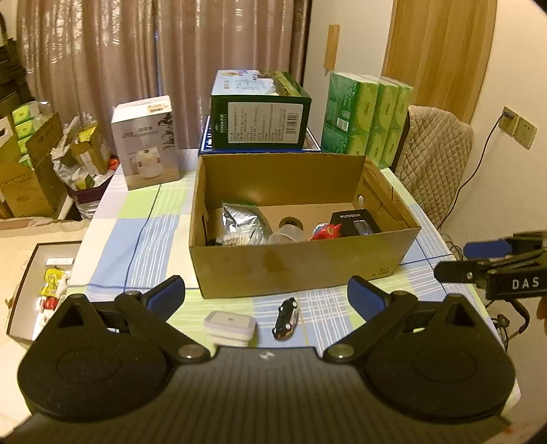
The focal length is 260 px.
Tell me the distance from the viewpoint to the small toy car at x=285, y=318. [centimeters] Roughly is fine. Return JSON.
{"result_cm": 34}
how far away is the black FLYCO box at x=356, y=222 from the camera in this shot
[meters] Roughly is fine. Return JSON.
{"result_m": 0.46}
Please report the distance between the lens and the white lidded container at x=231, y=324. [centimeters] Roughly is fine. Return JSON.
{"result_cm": 29}
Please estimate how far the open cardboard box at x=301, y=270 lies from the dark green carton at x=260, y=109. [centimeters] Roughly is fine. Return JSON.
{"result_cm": 32}
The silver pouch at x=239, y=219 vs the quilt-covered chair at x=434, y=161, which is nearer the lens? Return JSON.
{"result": "silver pouch"}
